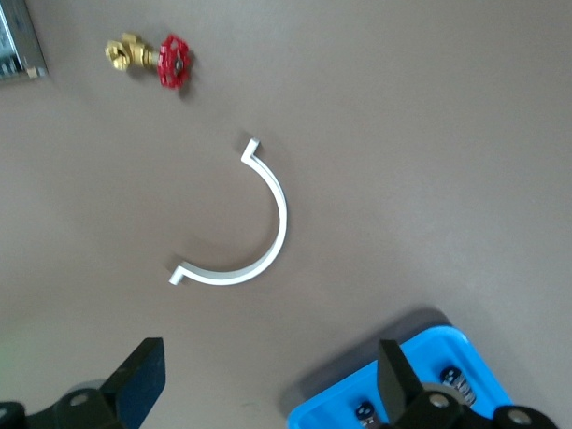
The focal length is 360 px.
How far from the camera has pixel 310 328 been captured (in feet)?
1.54

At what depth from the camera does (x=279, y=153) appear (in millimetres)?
416

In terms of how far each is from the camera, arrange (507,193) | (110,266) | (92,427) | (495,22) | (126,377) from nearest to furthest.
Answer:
(92,427), (126,377), (495,22), (507,193), (110,266)

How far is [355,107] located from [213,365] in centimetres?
38.0

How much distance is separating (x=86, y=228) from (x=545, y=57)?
1.827 feet

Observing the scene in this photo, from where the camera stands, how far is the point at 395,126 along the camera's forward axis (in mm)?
404

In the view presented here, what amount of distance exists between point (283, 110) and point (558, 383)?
0.52 m

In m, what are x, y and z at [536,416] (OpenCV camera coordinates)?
(0.066, 0.053, 0.092)

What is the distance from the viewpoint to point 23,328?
486 mm

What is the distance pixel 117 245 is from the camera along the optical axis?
1.480 ft

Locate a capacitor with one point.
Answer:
[450,377]

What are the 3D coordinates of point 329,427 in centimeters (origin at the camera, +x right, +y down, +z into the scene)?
(6.2, 30.5, 50.8)

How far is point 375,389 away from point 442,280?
0.586 feet

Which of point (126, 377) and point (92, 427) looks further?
point (126, 377)

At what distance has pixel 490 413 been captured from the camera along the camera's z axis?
19.21 inches

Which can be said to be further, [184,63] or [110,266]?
[110,266]

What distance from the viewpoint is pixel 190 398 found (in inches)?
19.86

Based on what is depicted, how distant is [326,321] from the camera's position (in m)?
0.47
